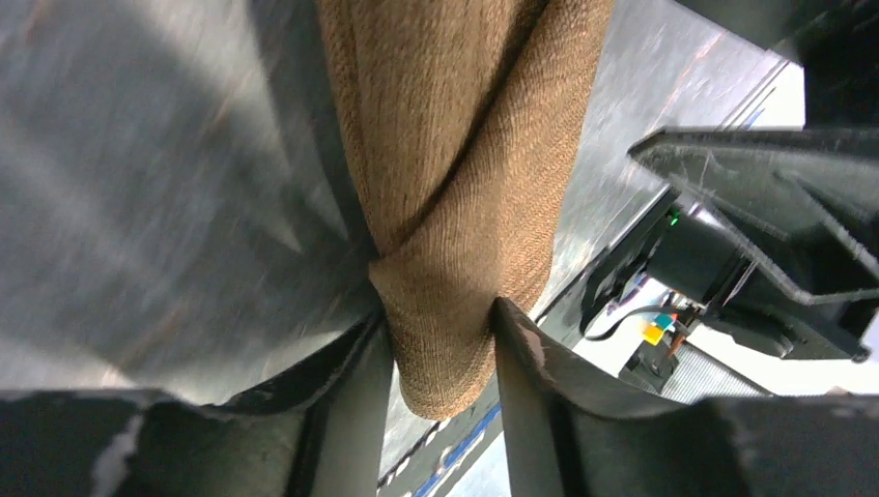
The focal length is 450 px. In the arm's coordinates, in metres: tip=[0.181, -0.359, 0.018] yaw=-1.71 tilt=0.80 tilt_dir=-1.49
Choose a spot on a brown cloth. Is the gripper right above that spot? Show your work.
Brown cloth: at (462, 75)
Where the gripper would land: (414, 286)
Gap right in the image ~ -0.002 m
Gap up in the image ~ 0.080 m
Image right, in the arm's axes = (cos(yaw), sin(yaw)) = (cos(-1.71), sin(-1.71)) = (-0.139, -0.990)
Image up, in the arm's axes = (-sin(yaw), cos(yaw)) = (0.990, -0.139)
Move = gap right * image right + gap up * image up = -0.002 * (-0.139, -0.990) + 0.080 * (0.990, -0.139) = (0.079, -0.009) m
New position = tip + move = (0.181, -0.359) + (0.079, -0.009) = (0.260, -0.368) m
Distance to move = sqrt(0.079**2 + (-0.009)**2) = 0.080 m
Lined up (within 0.02 m)? 0.080 >= 0.02, so no
